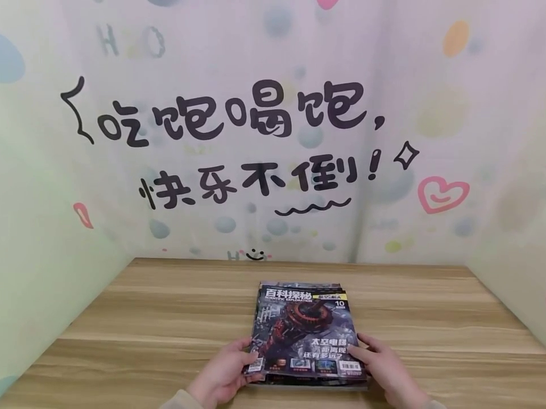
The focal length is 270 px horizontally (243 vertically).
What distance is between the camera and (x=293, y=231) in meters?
0.764

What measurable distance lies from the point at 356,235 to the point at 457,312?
302 mm

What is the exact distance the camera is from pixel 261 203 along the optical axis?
73.2cm

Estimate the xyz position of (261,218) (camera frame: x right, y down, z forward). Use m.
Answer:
(-0.031, 0.044, 0.757)

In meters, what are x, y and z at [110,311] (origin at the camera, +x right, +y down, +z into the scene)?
(-0.377, 0.275, 0.645)

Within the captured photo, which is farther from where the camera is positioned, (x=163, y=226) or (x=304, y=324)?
(x=163, y=226)

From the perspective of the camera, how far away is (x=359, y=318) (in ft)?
1.969

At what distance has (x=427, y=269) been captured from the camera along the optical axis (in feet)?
2.584

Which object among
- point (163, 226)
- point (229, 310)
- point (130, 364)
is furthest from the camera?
point (163, 226)

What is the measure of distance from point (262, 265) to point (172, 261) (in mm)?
276

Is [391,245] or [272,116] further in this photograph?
[391,245]

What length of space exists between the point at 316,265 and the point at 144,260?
52.6 cm

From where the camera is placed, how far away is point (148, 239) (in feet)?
2.621

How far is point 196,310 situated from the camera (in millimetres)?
643

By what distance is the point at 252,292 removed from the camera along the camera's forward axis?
69.6cm

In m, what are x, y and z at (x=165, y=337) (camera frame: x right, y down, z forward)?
(-0.224, 0.306, 0.573)

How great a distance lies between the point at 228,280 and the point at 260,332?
8.69 inches

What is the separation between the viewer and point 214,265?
2.715 feet

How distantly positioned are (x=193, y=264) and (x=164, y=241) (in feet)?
0.377

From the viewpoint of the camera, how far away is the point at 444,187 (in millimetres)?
692

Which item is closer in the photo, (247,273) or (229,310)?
(229,310)

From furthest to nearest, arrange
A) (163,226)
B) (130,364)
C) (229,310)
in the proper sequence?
(163,226) → (229,310) → (130,364)

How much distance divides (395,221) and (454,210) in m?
0.154
